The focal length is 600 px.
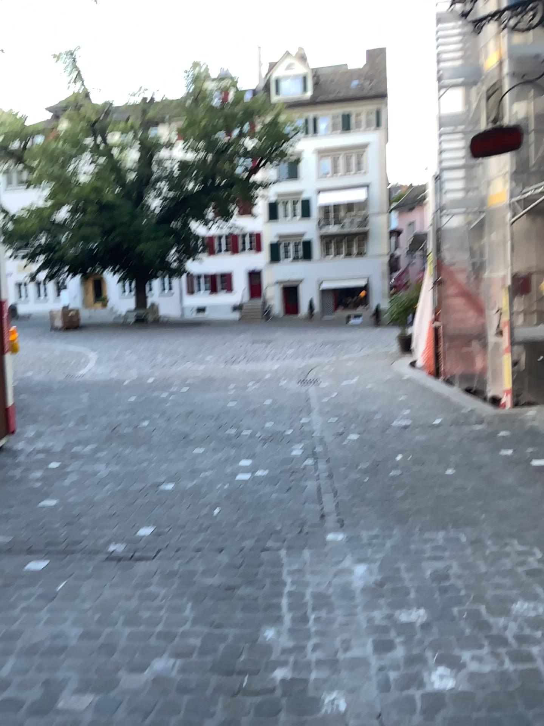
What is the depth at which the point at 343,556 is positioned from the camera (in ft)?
9.92

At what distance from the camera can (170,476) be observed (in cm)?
429

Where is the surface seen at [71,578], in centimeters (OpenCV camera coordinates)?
(-96, 107, 289)

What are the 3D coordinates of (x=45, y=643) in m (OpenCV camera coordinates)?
(-0.87, 1.12, 2.33)

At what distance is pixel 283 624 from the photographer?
7.89ft

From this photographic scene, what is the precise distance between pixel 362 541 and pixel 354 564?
29cm

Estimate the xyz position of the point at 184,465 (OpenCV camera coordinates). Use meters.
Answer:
(-0.65, 0.83, 4.52)

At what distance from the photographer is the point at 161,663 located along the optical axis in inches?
85.5

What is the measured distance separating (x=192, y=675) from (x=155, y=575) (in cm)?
82

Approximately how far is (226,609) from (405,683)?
0.82m

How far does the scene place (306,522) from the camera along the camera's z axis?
3.50 m

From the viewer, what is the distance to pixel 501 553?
2961mm

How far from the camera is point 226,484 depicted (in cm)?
412

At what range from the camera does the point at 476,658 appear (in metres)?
2.13

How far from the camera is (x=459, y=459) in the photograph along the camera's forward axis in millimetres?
4703

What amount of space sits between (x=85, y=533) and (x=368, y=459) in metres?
2.25
